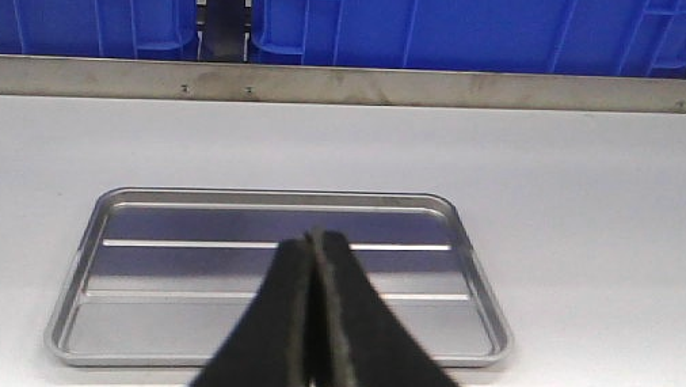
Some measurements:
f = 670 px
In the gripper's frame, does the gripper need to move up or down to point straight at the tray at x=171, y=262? Down
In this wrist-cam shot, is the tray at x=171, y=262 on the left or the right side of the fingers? Left
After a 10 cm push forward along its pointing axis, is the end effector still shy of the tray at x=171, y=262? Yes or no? Yes
